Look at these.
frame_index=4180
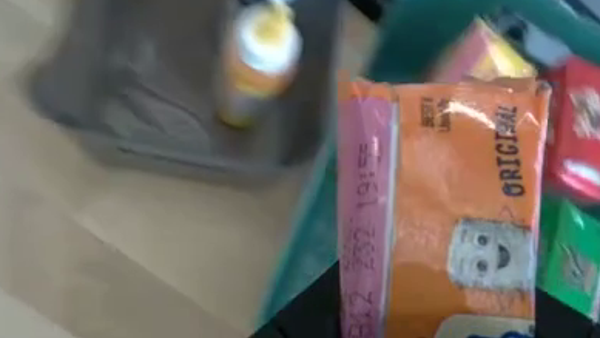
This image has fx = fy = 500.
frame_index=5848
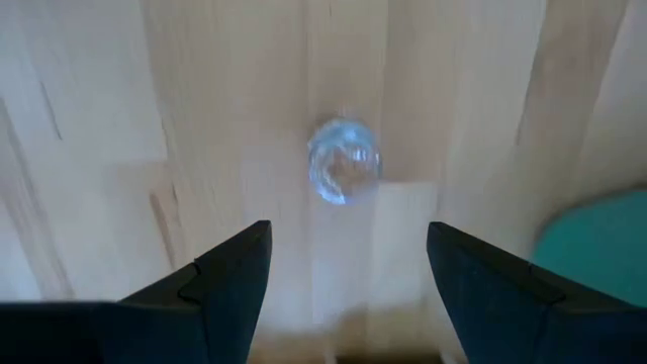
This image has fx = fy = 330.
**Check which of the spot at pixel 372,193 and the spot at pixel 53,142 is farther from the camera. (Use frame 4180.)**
the spot at pixel 53,142

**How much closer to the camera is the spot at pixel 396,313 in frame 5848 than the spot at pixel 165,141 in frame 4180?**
5.0 centimeters

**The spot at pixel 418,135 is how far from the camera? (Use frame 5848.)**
21.8 centimeters

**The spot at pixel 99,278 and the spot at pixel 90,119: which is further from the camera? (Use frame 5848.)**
the spot at pixel 99,278

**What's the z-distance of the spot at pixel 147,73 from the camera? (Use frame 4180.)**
33.6 centimeters

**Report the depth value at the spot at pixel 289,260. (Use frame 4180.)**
26.8 centimeters

